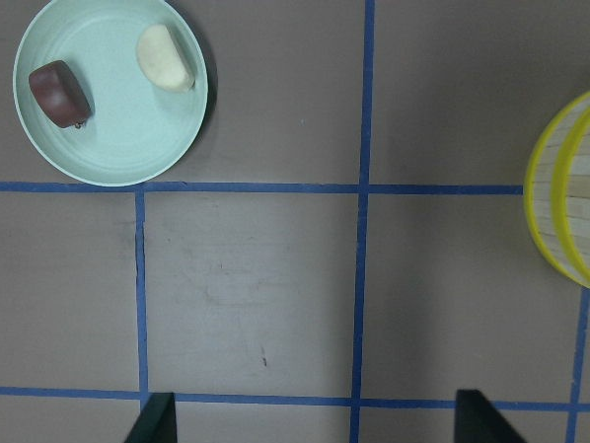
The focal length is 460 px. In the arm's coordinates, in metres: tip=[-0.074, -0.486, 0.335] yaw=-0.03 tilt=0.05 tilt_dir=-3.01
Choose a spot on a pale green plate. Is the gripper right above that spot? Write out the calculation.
Pale green plate: at (141, 127)
Where the gripper would land: (304, 255)
Gap right in the picture ~ -0.171 m
Gap up in the picture ~ 0.139 m
Picture right, in the arm's axes = (cos(yaw), sin(yaw)) = (cos(-0.03), sin(-0.03)) = (1.000, -0.030)
Picture up, in the arm's axes = (-sin(yaw), cos(yaw)) = (0.030, 1.000)
Move = gap right * picture right + gap up * picture up = -0.171 * (1.000, -0.030) + 0.139 * (0.030, 1.000) = (-0.167, 0.144) m
Target = tip + move = (-0.074, -0.486) + (-0.167, 0.144) = (-0.241, -0.342) m
Distance to move = sqrt((-0.167)**2 + 0.144**2) = 0.221 m
Lined up (within 0.02 m)? 0.221 >= 0.02, so no
